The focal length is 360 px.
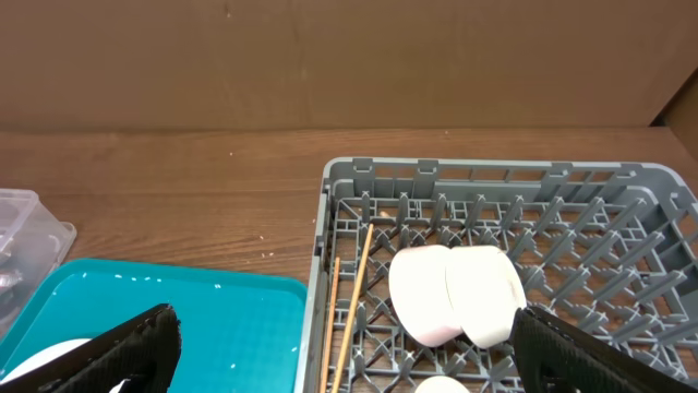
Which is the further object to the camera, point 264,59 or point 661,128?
point 661,128

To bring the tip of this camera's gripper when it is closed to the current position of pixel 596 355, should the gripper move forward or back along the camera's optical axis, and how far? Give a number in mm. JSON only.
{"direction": "back", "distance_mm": 29}

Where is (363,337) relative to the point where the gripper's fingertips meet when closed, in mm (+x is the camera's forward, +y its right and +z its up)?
(365, 24, -151)

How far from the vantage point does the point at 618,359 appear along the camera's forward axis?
6.3cm

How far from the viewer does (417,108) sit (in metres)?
0.67

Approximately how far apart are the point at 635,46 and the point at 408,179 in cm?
42.4

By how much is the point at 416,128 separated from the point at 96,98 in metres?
0.63

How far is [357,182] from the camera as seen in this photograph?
1.828ft

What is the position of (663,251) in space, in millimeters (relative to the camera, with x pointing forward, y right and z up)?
(485, 440, -78)

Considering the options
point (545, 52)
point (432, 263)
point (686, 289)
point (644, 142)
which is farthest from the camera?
point (644, 142)

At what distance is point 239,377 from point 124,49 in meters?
0.56

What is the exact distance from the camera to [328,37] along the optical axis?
1.872ft

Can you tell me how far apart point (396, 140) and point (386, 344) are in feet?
1.27

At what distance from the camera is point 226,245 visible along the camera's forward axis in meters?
0.56

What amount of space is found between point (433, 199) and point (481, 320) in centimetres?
23.6

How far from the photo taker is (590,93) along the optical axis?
2.064 ft

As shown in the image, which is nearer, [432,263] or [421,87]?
[432,263]

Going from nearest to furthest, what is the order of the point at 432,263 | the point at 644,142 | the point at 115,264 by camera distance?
1. the point at 432,263
2. the point at 115,264
3. the point at 644,142

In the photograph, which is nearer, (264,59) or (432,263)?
(432,263)

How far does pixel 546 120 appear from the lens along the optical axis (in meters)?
0.68

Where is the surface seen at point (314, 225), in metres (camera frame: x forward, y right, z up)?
(0.581, -0.051, -0.049)

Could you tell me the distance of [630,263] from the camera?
0.48 metres

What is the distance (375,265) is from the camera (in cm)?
51.7

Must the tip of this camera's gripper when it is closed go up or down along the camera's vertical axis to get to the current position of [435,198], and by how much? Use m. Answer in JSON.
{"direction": "up", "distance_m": 0.030}

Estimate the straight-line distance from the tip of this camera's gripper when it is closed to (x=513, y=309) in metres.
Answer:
0.34

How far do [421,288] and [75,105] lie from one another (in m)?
0.76

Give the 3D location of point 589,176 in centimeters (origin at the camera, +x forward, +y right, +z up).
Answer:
(51.5, 35.8, 2.8)
